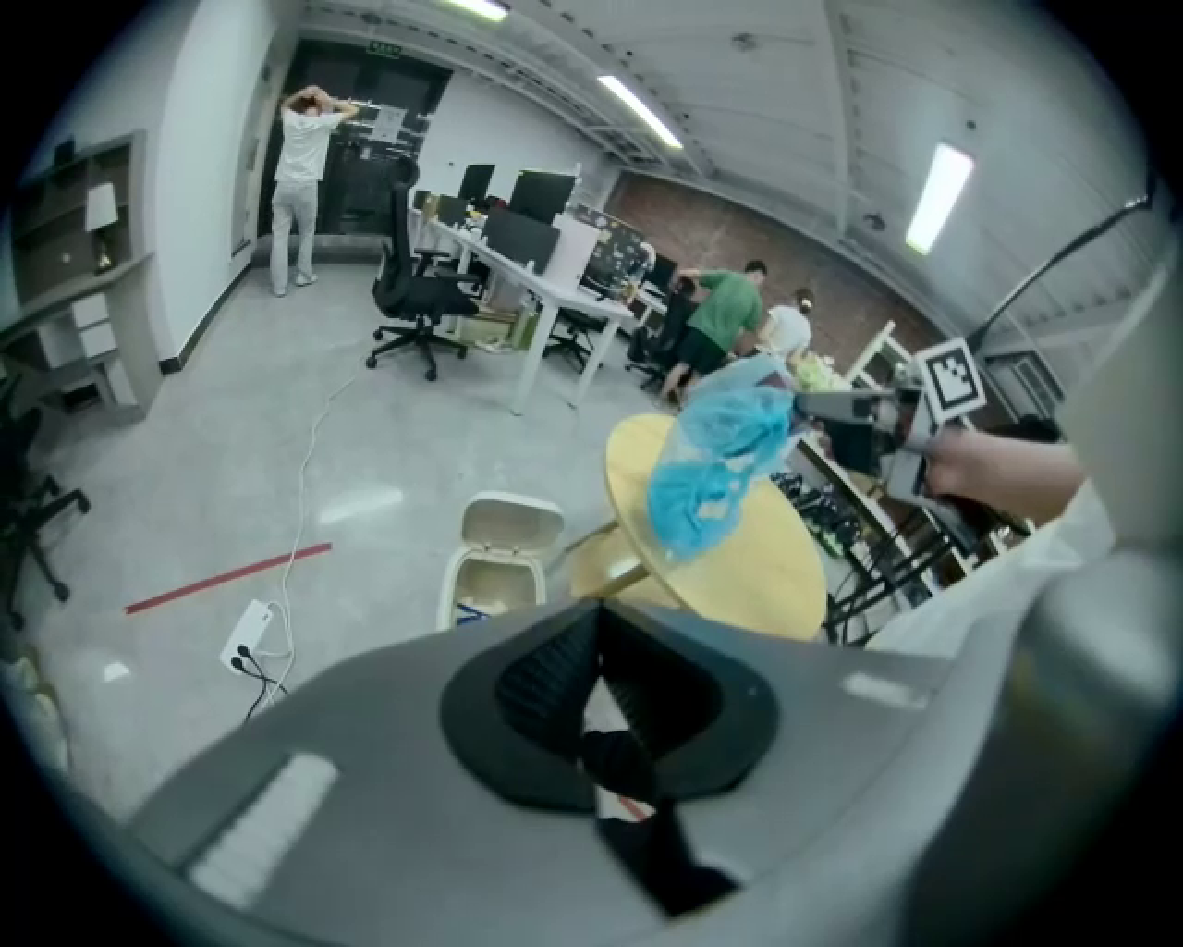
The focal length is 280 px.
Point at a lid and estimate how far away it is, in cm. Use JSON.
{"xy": [500, 520], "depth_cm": 49.5}
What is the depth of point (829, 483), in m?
2.659
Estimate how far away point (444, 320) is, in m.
2.007
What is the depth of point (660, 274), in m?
3.279
